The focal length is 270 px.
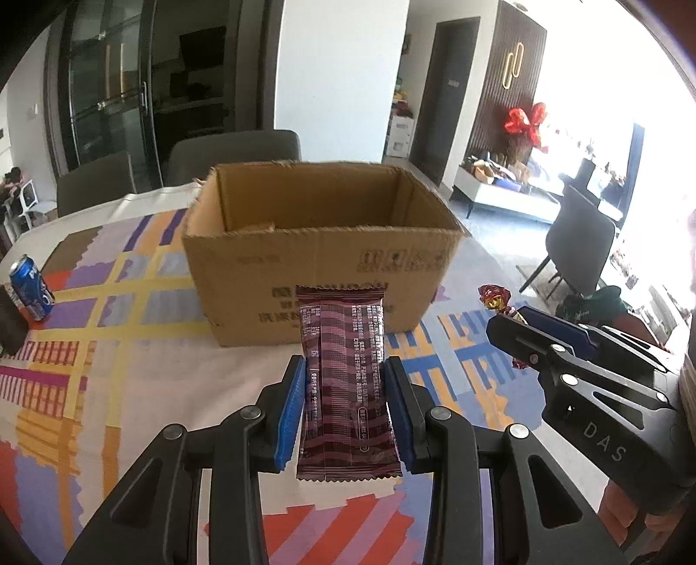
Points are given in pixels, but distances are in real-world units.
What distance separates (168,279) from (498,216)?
2.836 m

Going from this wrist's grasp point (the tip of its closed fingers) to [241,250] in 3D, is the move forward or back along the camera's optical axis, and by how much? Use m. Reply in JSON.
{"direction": "forward", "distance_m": 0.049}

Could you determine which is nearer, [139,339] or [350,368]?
[350,368]

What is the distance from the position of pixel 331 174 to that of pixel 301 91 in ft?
3.645

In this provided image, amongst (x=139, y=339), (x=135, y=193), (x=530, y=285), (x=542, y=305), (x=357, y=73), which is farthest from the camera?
(x=530, y=285)

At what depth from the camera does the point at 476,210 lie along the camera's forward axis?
7.603ft

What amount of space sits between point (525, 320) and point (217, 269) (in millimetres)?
219

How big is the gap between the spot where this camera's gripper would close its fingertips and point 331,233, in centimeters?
9.5

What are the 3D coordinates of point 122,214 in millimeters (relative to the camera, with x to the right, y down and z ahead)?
(-529, -194, 452)

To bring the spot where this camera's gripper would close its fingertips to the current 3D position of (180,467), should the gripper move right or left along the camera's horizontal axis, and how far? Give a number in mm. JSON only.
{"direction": "left", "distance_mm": 46}

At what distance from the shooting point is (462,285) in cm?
38.9

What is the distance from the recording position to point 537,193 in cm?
215.7

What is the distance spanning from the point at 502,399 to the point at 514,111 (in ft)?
8.637

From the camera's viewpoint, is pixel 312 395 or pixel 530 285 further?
pixel 530 285

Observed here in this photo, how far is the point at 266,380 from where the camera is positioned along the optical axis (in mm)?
251

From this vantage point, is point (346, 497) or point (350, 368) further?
point (346, 497)

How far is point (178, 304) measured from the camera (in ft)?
0.986

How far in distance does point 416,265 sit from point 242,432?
0.635 ft

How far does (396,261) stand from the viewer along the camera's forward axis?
0.713 feet

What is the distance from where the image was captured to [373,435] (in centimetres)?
10.9

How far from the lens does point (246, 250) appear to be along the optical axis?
180 millimetres

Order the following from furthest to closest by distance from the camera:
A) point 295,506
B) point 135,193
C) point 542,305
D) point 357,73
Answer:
point 542,305 → point 357,73 → point 135,193 → point 295,506

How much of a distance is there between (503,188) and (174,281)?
2.492 meters

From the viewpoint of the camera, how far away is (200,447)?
0.066 meters

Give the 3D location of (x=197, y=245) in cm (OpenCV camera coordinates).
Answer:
(-10.5, -3.6, 16.8)

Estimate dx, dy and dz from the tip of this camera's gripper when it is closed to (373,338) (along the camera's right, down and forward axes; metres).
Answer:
(0.015, -0.013, 0.001)

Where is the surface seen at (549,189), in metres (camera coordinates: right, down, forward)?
(2.452, -1.270, 2.315)
